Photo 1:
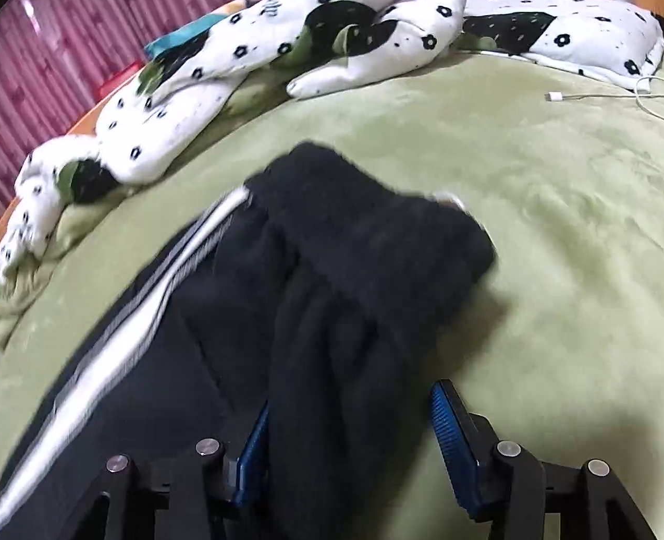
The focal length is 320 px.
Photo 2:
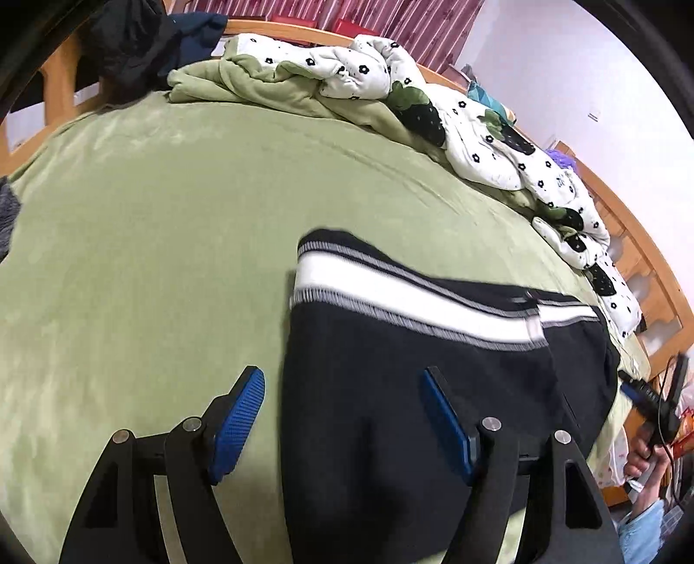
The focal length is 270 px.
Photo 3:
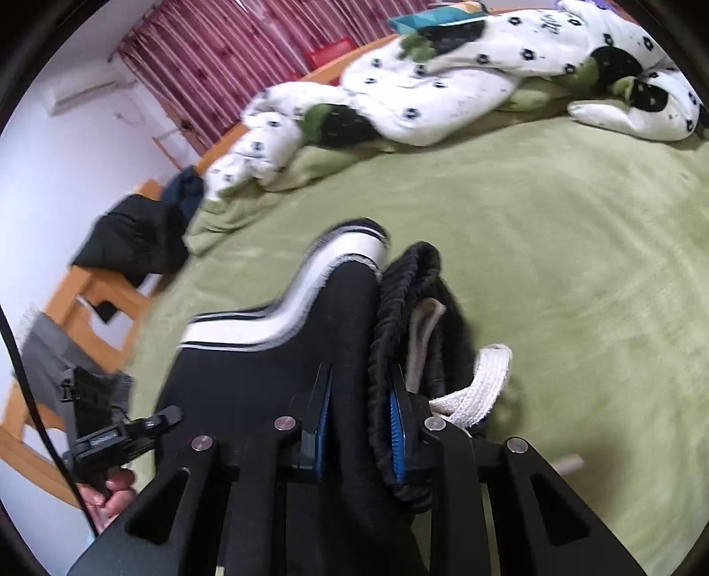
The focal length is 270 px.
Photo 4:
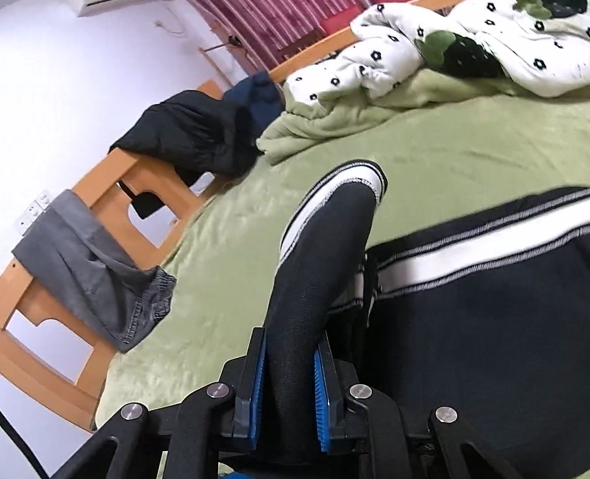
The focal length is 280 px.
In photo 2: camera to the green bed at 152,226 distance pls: 209 mm
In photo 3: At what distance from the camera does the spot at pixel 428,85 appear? 377 mm
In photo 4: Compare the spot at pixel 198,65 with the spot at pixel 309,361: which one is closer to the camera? The spot at pixel 309,361
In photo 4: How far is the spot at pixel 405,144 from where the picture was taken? 494 mm
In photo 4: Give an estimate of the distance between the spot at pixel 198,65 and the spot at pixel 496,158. 2309 mm
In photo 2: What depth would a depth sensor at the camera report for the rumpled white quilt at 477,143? 574 mm
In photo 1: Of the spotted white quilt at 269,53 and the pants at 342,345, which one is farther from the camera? The spotted white quilt
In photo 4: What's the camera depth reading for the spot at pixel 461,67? 441 mm
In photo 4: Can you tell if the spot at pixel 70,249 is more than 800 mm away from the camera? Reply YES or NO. NO
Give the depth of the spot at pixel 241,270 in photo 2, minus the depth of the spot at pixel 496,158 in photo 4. -103 mm
